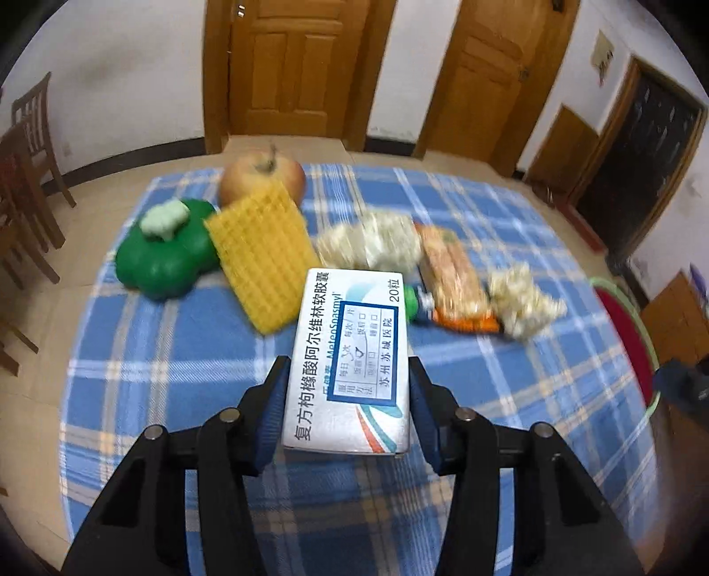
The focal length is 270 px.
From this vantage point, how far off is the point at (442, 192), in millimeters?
Its depth is about 309 mm.

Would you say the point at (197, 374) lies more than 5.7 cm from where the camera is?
Yes

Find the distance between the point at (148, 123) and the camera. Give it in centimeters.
Estimated at 103.3 cm.

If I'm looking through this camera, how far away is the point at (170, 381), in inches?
It's about 5.0 in away.

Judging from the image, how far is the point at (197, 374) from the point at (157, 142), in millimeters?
The distance is about 1789 mm.

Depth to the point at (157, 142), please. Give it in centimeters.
Roughly 116.3 cm.

